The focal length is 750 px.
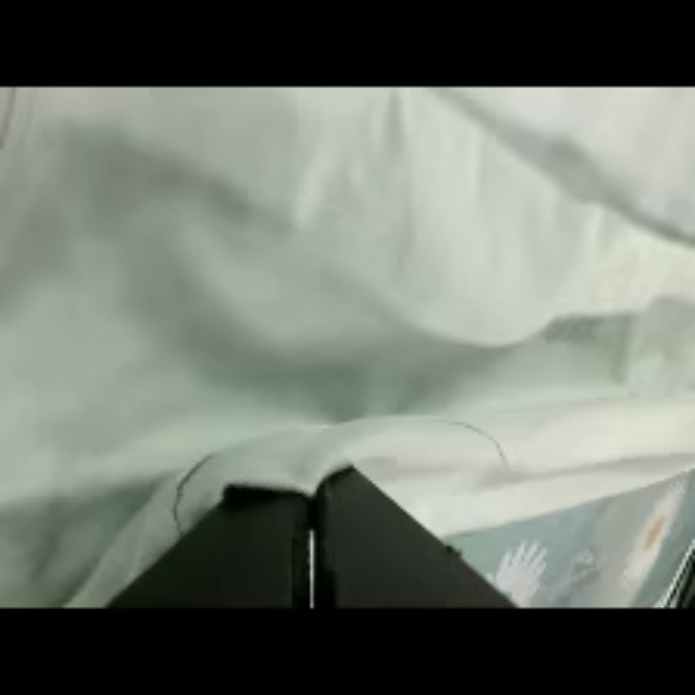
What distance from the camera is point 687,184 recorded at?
41.0cm
